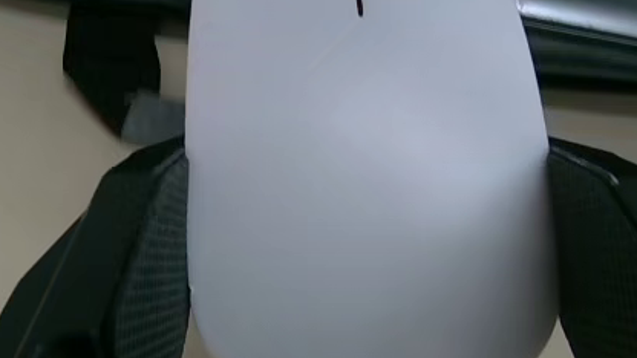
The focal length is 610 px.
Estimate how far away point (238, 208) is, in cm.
8.5
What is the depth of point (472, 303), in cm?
8.2
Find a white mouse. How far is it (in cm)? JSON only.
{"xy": [374, 260], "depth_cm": 8.3}
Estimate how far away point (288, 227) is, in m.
0.084
